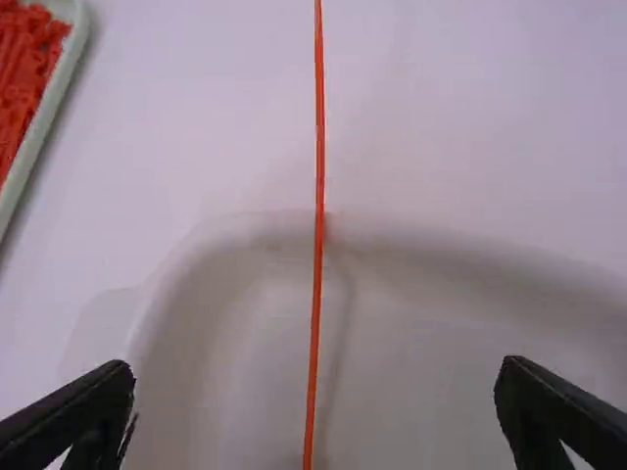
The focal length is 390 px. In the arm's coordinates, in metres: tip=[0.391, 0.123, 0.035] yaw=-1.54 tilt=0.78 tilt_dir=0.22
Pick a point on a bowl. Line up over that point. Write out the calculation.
Bowl: at (440, 323)
Where the gripper would land: (348, 373)
Gap right in the image ≈ 0.038 m
Gap up in the image ≈ 0.019 m
Image right, in the arm's axes = (cos(yaw), sin(yaw)) = (cos(-1.54), sin(-1.54)) = (0.031, -1.000)
Image up, in the arm's axes = (-sin(yaw), cos(yaw)) = (1.000, 0.031)
Move = gap right × image right + gap up × image up = 0.038 × (0.031, -1.000) + 0.019 × (1.000, 0.031) = (0.020, -0.037) m
New position = tip + move = (0.391, 0.123) + (0.020, -0.037) = (0.411, 0.086) m
Length of the move = √(0.020² + (-0.037)²) = 0.042 m
Lined up before moving (within 0.02 m)? 0.042 ≥ 0.02, so no
